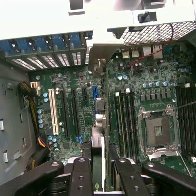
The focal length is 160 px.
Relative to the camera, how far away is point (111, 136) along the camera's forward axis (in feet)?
1.03

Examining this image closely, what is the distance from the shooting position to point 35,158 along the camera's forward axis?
23.6 centimetres

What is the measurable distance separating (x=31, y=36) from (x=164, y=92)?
0.26m

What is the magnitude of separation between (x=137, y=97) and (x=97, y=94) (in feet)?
0.26

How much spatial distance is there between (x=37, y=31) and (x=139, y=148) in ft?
0.89

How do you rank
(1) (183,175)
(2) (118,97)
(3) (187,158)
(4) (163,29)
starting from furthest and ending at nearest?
(3) (187,158)
(2) (118,97)
(4) (163,29)
(1) (183,175)

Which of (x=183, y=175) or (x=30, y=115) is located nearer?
(x=183, y=175)

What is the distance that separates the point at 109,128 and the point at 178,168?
0.530ft

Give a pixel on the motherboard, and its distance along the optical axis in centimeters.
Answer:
[69, 110], 30.6 centimeters

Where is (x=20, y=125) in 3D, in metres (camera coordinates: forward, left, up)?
(0.238, 0.118, -0.042)

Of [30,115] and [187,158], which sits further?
[187,158]

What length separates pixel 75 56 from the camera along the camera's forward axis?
0.23m

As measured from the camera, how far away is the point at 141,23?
16.7 centimetres

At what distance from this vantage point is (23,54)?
0.20 m

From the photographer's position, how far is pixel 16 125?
22.5 cm

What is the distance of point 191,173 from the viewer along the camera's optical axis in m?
0.33

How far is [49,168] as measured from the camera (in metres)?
0.09

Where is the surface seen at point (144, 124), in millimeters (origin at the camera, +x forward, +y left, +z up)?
(318, -90, -52)
